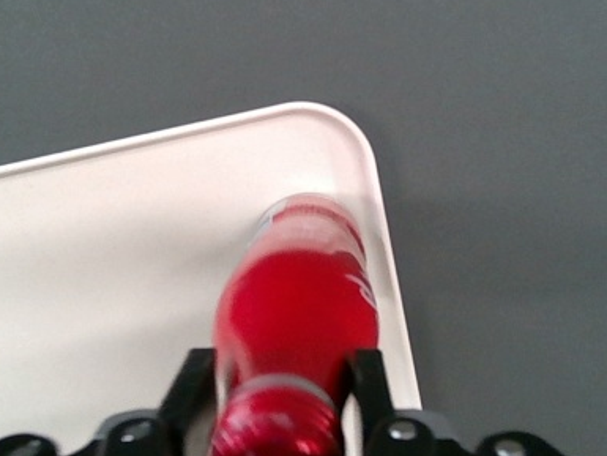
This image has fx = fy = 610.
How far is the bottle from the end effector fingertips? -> 20 millimetres.
